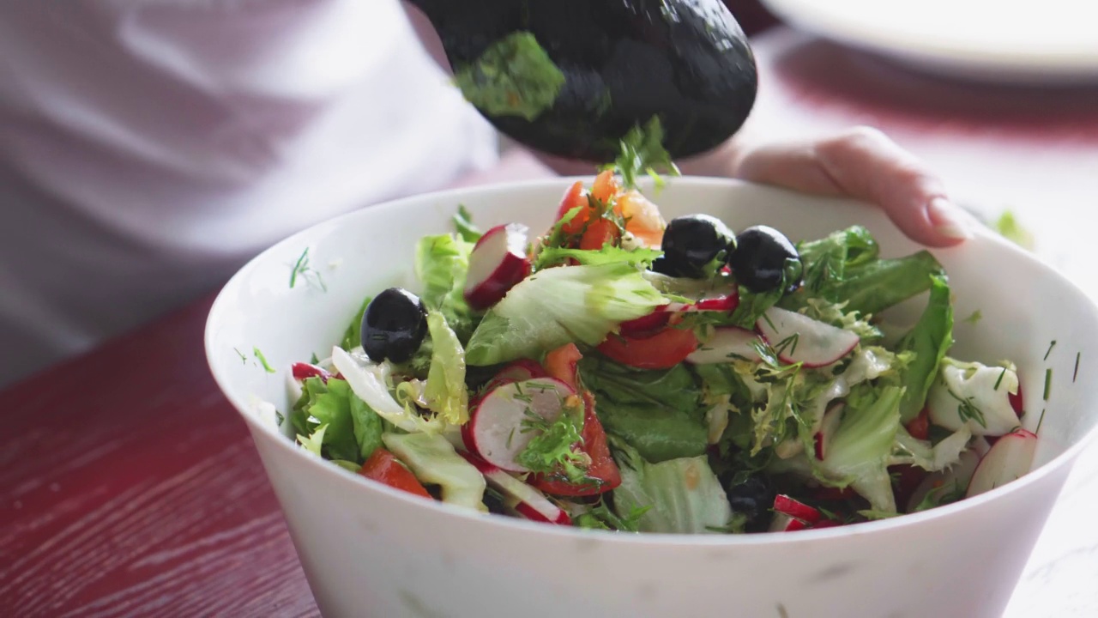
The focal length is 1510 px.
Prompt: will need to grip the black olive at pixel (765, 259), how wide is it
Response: 1.9 cm

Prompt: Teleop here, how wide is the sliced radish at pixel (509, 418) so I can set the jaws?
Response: 3.1 cm

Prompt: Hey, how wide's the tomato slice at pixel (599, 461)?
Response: 2.8 cm

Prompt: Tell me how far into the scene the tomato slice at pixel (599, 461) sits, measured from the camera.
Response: 41.7 cm

